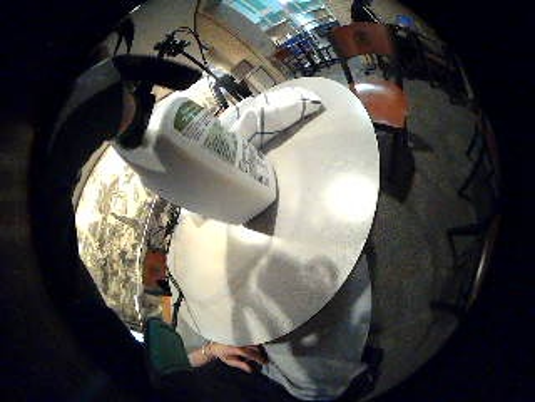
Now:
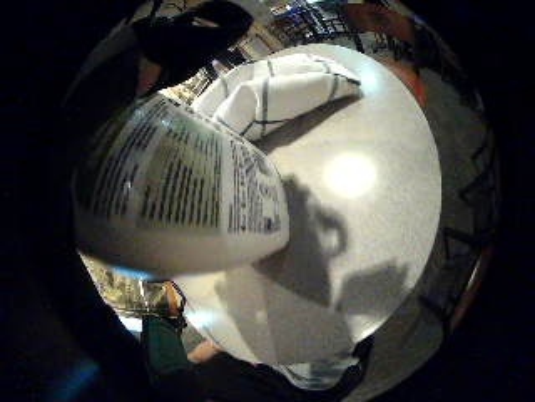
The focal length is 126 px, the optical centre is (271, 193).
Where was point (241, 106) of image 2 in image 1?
[248, 123]
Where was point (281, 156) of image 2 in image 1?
[273, 154]
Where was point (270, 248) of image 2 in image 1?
[261, 197]
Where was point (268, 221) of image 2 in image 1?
[260, 176]
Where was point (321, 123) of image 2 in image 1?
[298, 131]
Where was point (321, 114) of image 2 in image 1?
[298, 126]
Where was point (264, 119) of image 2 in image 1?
[263, 131]
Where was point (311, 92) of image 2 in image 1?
[290, 112]
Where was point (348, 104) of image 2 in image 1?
[315, 117]
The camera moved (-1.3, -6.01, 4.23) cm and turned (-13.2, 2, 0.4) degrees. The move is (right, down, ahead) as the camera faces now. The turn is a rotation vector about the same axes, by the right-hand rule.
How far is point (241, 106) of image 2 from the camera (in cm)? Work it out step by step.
Same point in image 1: (248, 123)
Lens distortion: too large to triangulate
Depth by eye ≈ 9.2 cm
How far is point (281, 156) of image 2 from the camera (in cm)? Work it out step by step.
Same point in image 1: (273, 154)
Lens distortion: small
With the camera's turn undone = (273, 154) rotated by (13.2, -2, -0.4) degrees = (268, 119)
Shift in y = 119 − 156 = -37 px
Pixels from centre = 119 − 193 = -74 px
Depth = (focal length × move down − pixels from centre × move ahead) ÷ shift = (126 × (-6.01) − (-74) × 4.23) ÷ (-37) = (-757.26 − (-313.02)) ÷ (-37) = -444.24 ÷ (-37) = 12.0 cm
